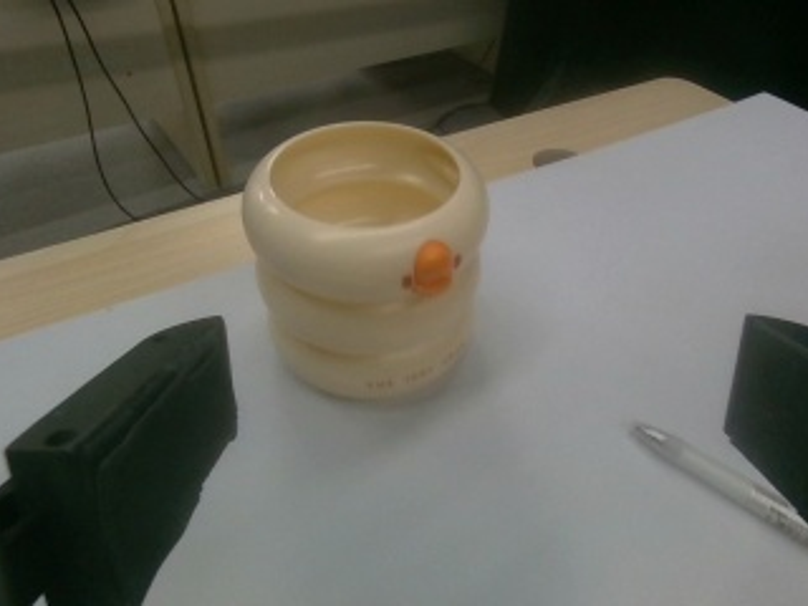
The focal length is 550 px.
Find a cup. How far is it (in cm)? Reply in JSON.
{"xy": [364, 261], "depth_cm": 20.1}
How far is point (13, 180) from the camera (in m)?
1.492
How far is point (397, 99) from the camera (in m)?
1.942
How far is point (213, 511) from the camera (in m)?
0.223
